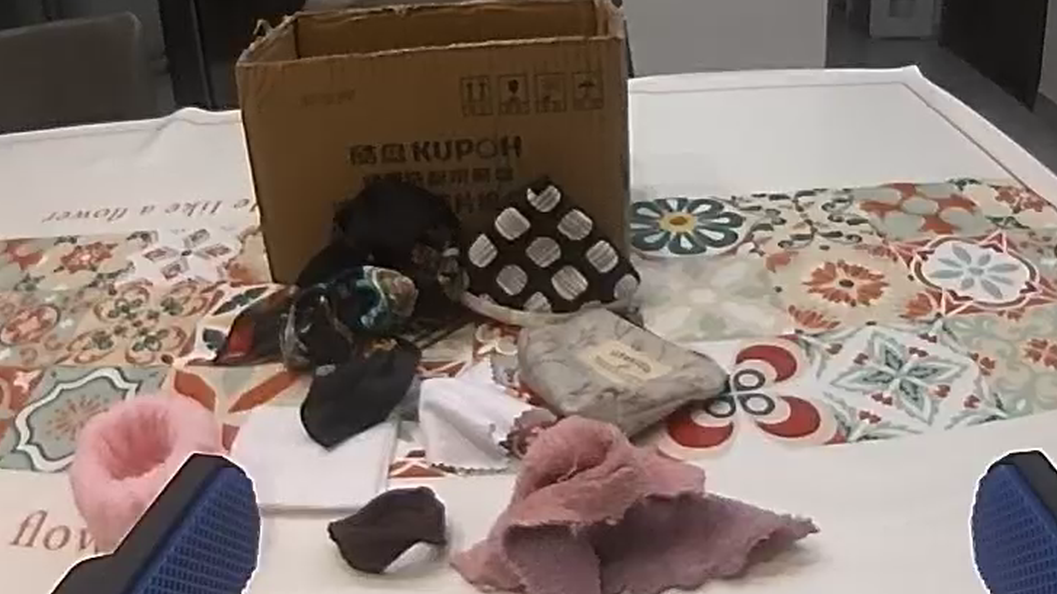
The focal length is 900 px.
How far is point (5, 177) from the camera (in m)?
0.768
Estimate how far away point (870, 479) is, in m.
0.387
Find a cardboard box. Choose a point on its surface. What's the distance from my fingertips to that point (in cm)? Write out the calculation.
Where the fingertips would meet: pixel (621, 448), depth ~ 12.9 cm
Cardboard box: pixel (474, 102), depth ~ 51.0 cm
Ahead = object depth - fingertip depth = 51.0 - 12.9 = 38.1 cm
Right of the fingertips ~ -8.1 cm
Down from the fingertips ~ -9.4 cm
Total distance = sqrt(ahead**2 + right**2 + down**2) = sqrt(38.1**2 + (-8.1)**2 + (-9.4)**2) = 40.1 cm
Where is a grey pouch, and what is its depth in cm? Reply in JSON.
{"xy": [660, 378], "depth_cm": 44.3}
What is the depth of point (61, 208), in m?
0.697
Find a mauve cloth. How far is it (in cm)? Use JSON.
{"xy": [604, 516], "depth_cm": 32.5}
